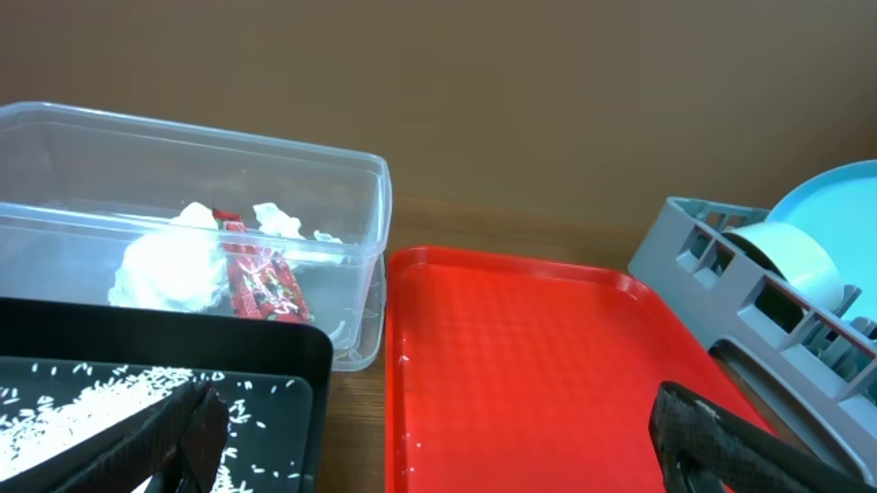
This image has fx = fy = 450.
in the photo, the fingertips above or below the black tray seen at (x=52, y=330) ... Below.
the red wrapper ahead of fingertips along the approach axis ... 0.177 metres.
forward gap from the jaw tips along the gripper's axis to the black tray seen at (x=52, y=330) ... 0.151 metres.
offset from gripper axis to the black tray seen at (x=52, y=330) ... 0.239 metres left, 0.094 metres down.
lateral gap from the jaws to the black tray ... 0.239 metres left.
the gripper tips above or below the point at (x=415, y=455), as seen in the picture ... Above.
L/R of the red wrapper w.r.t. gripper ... Left.
